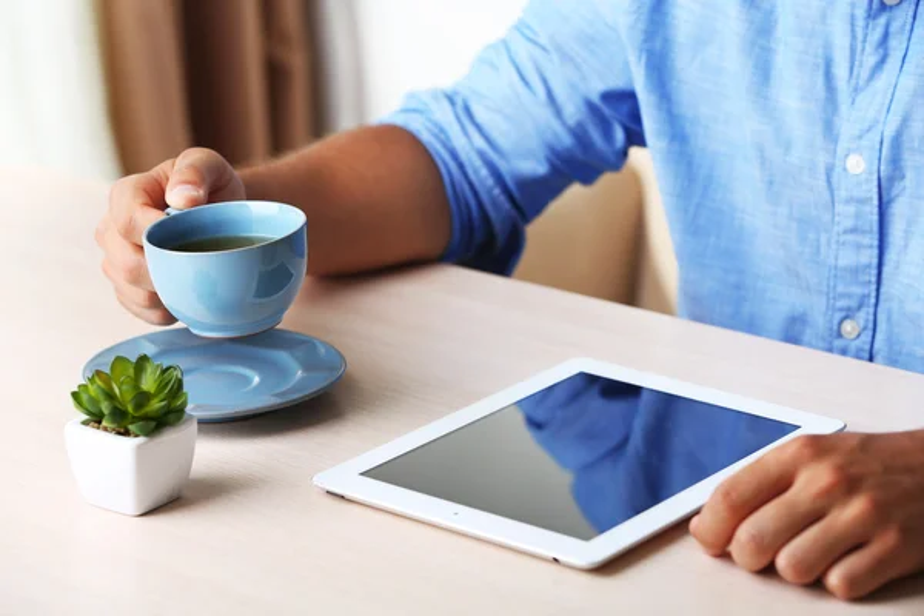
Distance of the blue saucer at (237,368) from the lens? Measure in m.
roughly 1.22 m
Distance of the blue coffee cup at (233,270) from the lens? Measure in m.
roughly 1.14 m
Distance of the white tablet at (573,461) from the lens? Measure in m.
roughly 1.11 m
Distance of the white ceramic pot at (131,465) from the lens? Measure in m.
roughly 1.05 m
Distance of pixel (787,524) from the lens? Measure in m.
roughly 1.01 m
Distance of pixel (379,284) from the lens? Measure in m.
roughly 1.39 m
